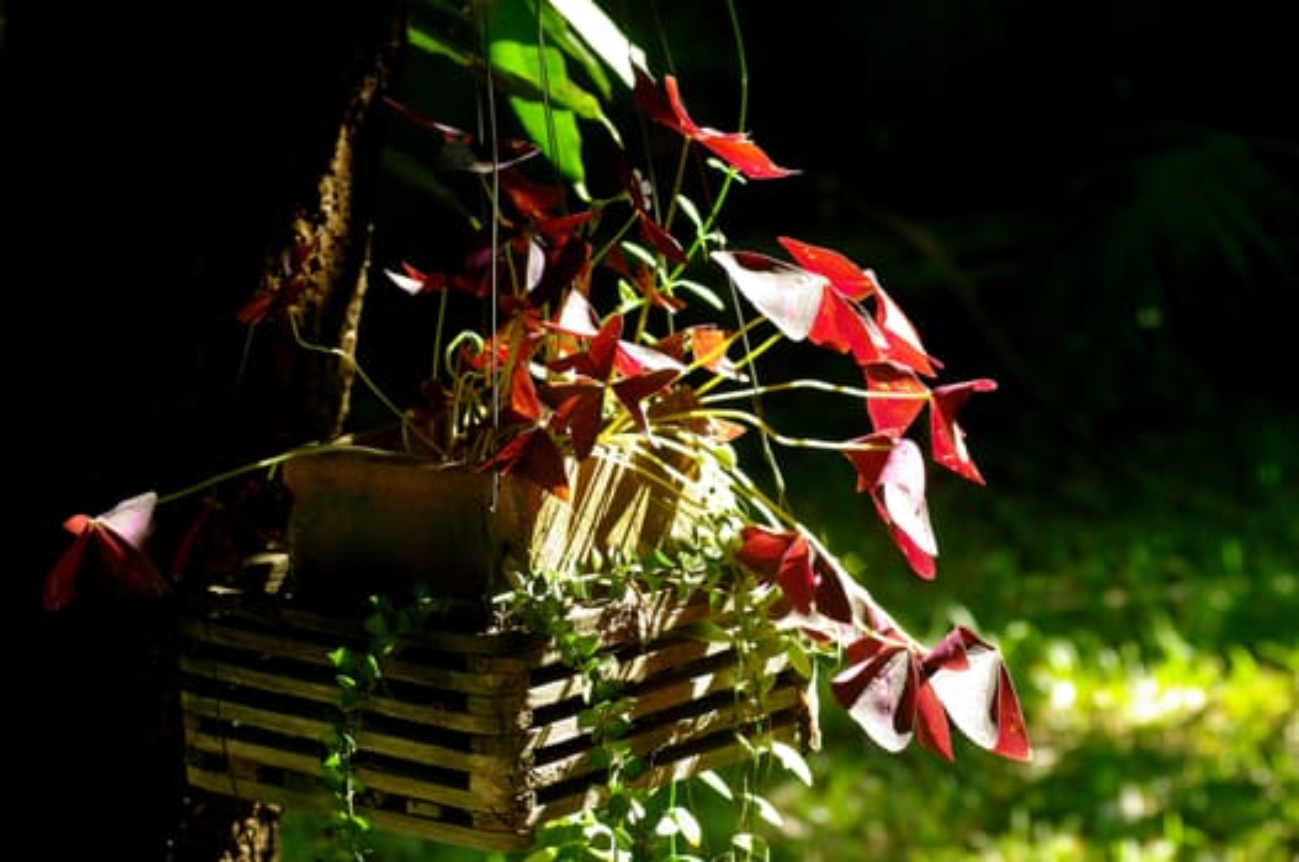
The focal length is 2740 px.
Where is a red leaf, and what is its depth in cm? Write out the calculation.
Pixel: (703, 134)
Endpoints: (637, 84), (787, 176)
Apparent size = sqrt((787 - 637)^2 + (176 - 84)^2) = 176 px
Real size ≈ 8.7 cm
Distance = focal length * real size / apparent size = 2740 * 8.7 / 176 = 135.4 cm
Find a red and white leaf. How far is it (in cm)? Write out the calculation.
Pixel: (984, 700)
Endpoints: (962, 631), (1016, 759)
Apparent size = sqrt((1016 - 962)^2 + (759 - 631)^2) = 139 px
Real size ≈ 6.6 cm
Distance = focal length * real size / apparent size = 2740 * 6.6 / 139 = 130.1 cm
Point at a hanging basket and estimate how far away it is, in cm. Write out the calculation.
Pixel: (472, 712)
Endpoints: (186, 717), (812, 708)
Apparent size = sqrt((812 - 186)^2 + (717 - 708)^2) = 626 px
Real size ≈ 30.9 cm
Distance = focal length * real size / apparent size = 2740 * 30.9 / 626 = 135.2 cm
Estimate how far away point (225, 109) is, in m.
1.442
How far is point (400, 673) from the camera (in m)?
1.308
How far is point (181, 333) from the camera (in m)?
1.446
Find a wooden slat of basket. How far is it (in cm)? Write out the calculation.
Pixel: (664, 735)
Endpoints: (528, 779), (799, 693)
Apparent size = sqrt((799 - 528)^2 + (779 - 693)^2) = 284 px
Real size ≈ 14.6 cm
Distance = focal length * real size / apparent size = 2740 * 14.6 / 284 = 140.9 cm
